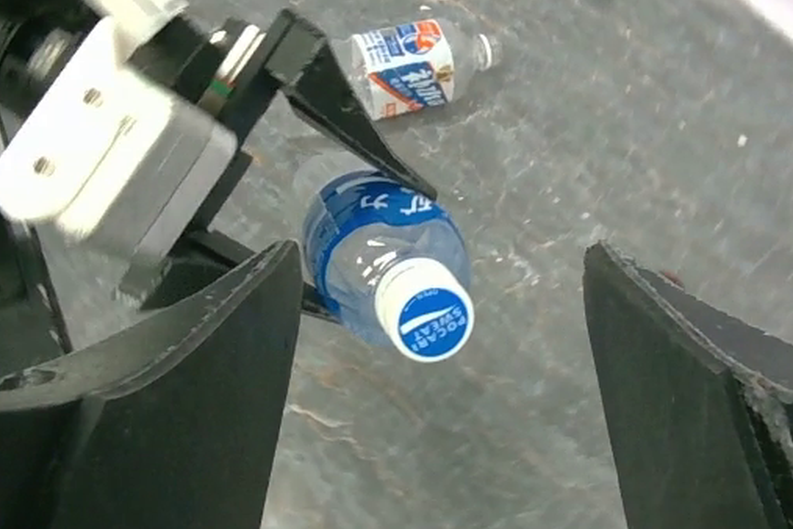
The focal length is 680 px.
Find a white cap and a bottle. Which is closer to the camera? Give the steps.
White cap: at (421, 299), depth ≈ 22.2 cm
Bottle: at (385, 249), depth ≈ 25.6 cm
Depths: 22.2 < 25.6
Closer: white cap
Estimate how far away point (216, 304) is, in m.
0.104
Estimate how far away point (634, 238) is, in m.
0.530
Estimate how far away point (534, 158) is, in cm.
56.7
